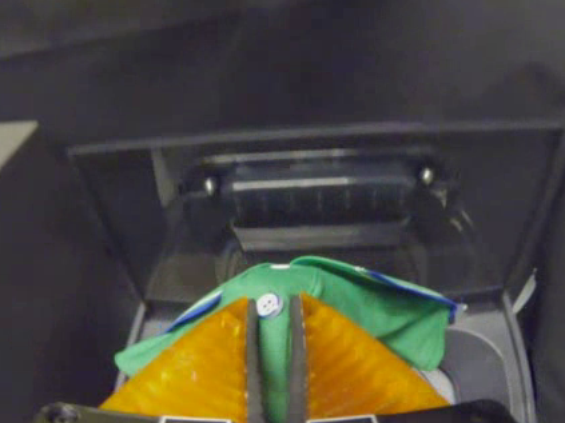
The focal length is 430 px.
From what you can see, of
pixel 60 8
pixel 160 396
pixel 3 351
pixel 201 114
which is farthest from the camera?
pixel 201 114

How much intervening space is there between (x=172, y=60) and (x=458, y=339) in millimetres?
584

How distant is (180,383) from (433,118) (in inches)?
26.59

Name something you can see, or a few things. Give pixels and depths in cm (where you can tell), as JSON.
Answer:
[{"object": "washing machine", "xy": [489, 359], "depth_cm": 32.6}, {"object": "green garment", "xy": [394, 312]}]

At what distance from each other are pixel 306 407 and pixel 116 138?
0.733 metres

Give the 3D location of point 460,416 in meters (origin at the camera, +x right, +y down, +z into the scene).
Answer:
(0.035, 0.051, 0.073)

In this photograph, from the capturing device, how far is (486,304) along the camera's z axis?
35.3 centimetres

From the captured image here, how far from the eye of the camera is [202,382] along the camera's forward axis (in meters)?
0.100

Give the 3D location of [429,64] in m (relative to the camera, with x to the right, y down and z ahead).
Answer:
(0.234, -0.257, 0.612)

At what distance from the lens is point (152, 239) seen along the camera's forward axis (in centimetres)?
36.5

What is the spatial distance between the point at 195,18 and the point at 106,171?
38.3cm

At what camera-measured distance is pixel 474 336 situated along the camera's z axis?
33.6 centimetres

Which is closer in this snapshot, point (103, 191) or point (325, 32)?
point (103, 191)

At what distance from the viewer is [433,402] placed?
0.086m

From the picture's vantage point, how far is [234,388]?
0.098 metres

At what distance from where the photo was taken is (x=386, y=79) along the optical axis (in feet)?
2.106

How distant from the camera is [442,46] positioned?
0.586m

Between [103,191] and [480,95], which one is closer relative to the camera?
[103,191]
